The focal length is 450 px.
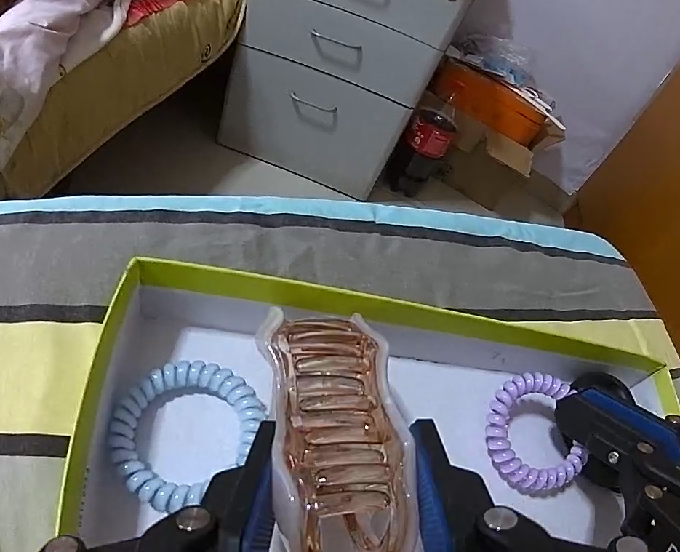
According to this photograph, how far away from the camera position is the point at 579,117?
115.6cm

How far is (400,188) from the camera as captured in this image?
109.2 cm

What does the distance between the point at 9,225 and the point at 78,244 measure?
40 millimetres

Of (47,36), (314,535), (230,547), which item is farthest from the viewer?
(47,36)

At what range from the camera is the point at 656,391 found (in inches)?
8.19

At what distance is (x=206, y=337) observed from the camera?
0.16m

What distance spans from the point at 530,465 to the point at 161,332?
0.544ft

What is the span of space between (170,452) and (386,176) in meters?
1.03

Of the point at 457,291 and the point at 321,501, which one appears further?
the point at 457,291

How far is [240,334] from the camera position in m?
0.17

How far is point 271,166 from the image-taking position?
3.347 feet

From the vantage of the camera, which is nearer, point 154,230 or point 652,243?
point 154,230

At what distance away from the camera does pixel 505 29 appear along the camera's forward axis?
1047 millimetres

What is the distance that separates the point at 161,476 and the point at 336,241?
13.5cm

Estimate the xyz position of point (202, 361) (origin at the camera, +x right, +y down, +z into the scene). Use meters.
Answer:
(-0.050, 0.030, 0.154)

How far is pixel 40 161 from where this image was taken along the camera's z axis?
458 millimetres

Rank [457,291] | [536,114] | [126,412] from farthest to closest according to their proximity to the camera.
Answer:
[536,114]
[457,291]
[126,412]

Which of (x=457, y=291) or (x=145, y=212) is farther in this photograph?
(x=457, y=291)

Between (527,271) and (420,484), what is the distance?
0.20 meters

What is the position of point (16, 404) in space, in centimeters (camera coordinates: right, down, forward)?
(-11.4, 4.2, 12.3)

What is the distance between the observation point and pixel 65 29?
0.41 metres

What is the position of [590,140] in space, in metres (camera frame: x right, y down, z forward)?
(0.773, -0.438, 1.193)

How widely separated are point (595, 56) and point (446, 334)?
125.9cm
